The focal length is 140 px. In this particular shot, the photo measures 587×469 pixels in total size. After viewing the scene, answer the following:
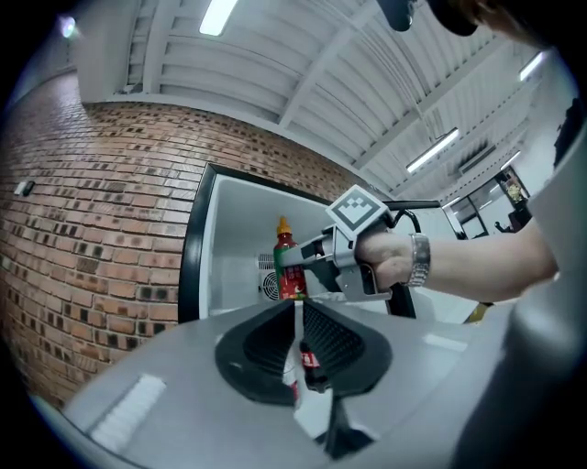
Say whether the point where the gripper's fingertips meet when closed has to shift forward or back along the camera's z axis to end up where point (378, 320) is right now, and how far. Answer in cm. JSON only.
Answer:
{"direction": "back", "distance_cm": 4.6}

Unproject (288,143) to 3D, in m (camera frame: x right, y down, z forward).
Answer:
(-0.079, -0.862, 1.228)

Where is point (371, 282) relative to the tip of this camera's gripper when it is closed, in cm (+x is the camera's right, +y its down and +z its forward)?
(9.3, 1.7, 5.6)

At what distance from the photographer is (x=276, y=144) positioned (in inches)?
43.69

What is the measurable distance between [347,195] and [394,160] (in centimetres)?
305.4

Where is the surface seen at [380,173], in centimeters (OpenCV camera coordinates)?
(174.6, -119.6, 251.3)

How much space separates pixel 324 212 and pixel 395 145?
2.711 m

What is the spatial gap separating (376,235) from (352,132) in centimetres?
223.0

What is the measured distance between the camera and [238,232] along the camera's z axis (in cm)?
31.7

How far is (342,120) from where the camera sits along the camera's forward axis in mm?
1523

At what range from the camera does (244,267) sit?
1.167ft

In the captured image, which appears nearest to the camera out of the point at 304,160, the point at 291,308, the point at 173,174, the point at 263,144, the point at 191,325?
the point at 191,325

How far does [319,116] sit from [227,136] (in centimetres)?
128.3

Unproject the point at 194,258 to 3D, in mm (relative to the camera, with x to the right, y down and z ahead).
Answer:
(-112, 31, 131)

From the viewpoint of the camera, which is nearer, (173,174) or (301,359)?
(301,359)

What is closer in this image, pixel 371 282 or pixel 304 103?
pixel 371 282

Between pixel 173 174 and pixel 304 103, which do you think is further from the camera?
pixel 304 103

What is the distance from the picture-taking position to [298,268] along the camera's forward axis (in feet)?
0.782

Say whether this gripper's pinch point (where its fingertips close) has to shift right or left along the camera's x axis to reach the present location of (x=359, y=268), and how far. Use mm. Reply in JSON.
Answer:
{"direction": "right", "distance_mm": 72}

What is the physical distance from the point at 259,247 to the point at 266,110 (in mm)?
1762

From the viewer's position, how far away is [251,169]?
813 millimetres

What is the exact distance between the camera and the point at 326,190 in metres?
1.182

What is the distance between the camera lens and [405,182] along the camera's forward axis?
9.188 feet

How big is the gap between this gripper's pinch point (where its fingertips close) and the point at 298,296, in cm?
12.1

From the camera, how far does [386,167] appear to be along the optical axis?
2.366 m

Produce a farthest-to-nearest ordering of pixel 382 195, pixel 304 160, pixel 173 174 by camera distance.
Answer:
1. pixel 382 195
2. pixel 304 160
3. pixel 173 174

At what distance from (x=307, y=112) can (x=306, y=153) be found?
663 millimetres
